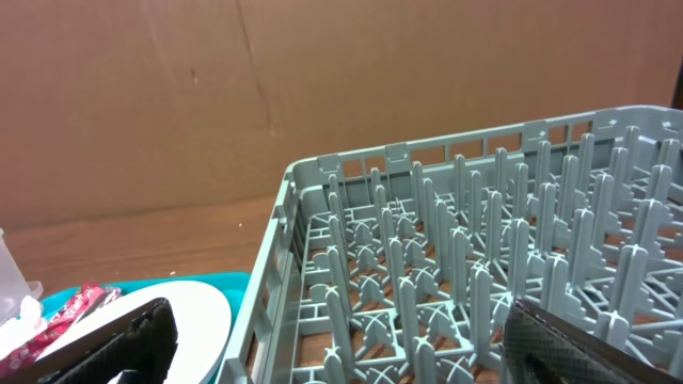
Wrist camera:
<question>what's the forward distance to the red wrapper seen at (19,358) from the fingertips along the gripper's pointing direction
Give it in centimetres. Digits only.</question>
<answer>15.8</answer>
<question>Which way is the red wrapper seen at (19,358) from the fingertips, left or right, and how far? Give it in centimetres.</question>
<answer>30.5 to the left</answer>
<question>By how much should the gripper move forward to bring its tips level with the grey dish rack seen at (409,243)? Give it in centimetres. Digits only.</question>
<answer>25.1</answer>
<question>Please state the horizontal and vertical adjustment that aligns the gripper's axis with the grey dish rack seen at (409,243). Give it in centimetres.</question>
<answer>7.6 to the right; 14.0 down</answer>
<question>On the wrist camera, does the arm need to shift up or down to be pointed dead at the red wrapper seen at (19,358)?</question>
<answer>down</answer>
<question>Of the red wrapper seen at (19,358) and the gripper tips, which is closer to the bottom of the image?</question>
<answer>the red wrapper seen at (19,358)</answer>
